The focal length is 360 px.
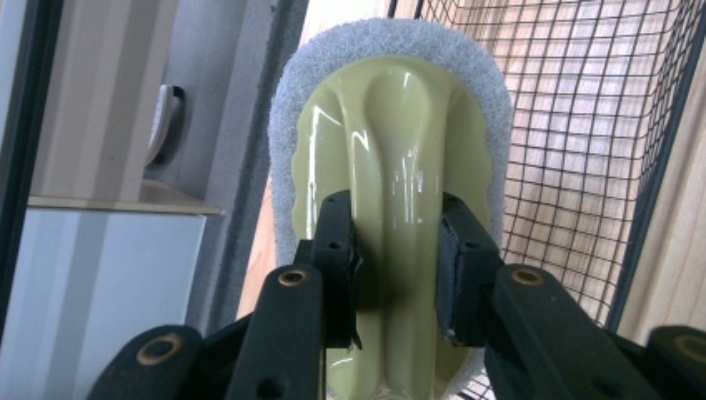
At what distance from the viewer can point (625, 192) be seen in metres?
0.23

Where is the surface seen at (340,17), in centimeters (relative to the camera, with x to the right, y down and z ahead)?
(-1.2, -19.1, 37.8)

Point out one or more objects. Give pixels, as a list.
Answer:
- basket mesh [583,125]

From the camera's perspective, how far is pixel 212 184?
149.6 centimetres

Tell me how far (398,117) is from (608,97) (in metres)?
0.23

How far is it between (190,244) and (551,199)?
1320 millimetres

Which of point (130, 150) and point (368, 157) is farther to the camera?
point (130, 150)

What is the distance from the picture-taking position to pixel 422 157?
83 mm

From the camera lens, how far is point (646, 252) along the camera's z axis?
0.716 ft

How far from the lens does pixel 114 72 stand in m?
1.07

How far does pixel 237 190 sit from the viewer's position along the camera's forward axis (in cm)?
138.9

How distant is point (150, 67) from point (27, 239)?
1.993ft

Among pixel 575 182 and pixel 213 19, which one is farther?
pixel 213 19

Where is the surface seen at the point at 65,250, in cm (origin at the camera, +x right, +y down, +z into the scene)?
(-82.9, 14.9, 103.6)

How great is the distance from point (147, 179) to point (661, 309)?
77.56 inches

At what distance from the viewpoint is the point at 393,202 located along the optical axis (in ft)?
0.28

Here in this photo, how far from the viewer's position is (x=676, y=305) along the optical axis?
20.9 centimetres
